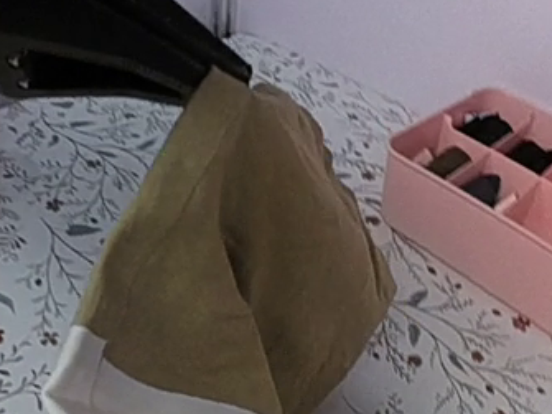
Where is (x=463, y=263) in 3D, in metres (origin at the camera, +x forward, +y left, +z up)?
(0.469, -0.164, -0.049)

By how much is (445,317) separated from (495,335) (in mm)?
44

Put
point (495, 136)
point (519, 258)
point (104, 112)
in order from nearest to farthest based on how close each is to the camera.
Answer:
point (519, 258) < point (495, 136) < point (104, 112)

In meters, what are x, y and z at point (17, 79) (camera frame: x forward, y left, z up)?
(0.134, 0.068, 0.033)

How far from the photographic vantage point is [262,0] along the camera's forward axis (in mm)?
849

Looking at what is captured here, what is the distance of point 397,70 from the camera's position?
0.719 m

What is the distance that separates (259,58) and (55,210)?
0.423 metres

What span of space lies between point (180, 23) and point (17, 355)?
328mm

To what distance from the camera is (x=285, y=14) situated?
0.826 meters

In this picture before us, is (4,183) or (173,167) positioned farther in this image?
(4,183)

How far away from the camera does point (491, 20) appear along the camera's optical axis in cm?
59.2

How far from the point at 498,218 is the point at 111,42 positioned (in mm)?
363

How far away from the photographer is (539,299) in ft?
1.377

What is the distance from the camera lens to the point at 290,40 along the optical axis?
840mm

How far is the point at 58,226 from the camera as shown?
48.8cm

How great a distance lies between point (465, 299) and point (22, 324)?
363mm

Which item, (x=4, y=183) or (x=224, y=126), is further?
(x=4, y=183)

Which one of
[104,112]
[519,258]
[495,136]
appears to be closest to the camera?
[519,258]

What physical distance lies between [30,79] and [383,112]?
0.613 m

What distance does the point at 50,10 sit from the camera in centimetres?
11.5

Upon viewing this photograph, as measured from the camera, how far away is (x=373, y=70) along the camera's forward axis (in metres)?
0.750

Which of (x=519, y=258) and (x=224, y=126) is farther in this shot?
(x=519, y=258)

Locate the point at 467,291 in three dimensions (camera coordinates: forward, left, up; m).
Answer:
(0.465, -0.166, -0.073)
